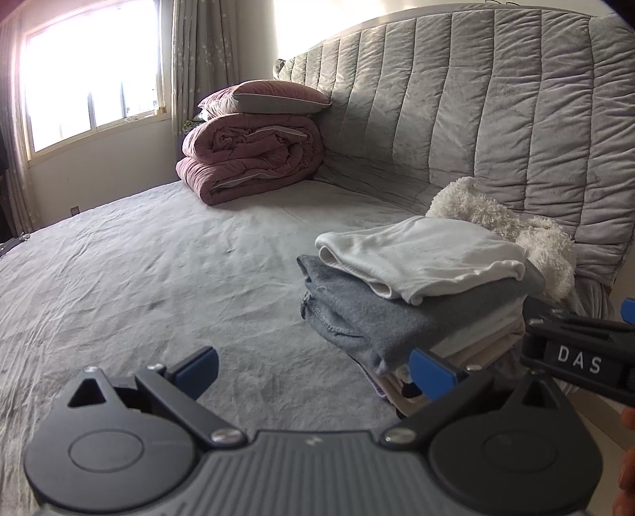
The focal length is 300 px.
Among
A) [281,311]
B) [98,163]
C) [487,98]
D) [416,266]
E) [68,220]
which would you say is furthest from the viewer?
[98,163]

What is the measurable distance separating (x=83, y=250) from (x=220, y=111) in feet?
2.494

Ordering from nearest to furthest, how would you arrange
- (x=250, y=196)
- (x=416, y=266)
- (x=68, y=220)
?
(x=416, y=266) < (x=250, y=196) < (x=68, y=220)

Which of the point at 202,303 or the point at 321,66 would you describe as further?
the point at 321,66

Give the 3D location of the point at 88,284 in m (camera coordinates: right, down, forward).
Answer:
(-0.517, 0.009, 0.543)

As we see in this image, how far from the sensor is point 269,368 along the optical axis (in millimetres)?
343

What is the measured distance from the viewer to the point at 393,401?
0.844 feet

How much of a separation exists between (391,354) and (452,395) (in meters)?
0.117

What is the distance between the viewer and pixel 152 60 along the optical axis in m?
1.778

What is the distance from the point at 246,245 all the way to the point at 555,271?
0.583 metres

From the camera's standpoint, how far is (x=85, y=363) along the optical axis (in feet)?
1.114

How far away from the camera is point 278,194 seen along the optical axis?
0.989 metres

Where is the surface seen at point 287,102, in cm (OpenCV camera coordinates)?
(-9.1, -63.2, 92.2)

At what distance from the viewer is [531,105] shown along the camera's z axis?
41.3 centimetres

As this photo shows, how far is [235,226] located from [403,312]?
0.633 metres

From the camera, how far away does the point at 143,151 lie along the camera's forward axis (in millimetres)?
2012

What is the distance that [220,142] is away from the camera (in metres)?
0.928

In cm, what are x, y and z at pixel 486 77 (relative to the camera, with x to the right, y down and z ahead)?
(41.4, -48.4, 49.4)

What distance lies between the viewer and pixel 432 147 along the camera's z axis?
0.660m

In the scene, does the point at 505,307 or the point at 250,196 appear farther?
the point at 250,196

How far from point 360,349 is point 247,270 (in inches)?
14.10

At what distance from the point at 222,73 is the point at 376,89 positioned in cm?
188.4

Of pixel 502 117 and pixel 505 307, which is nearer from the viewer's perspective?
pixel 505 307
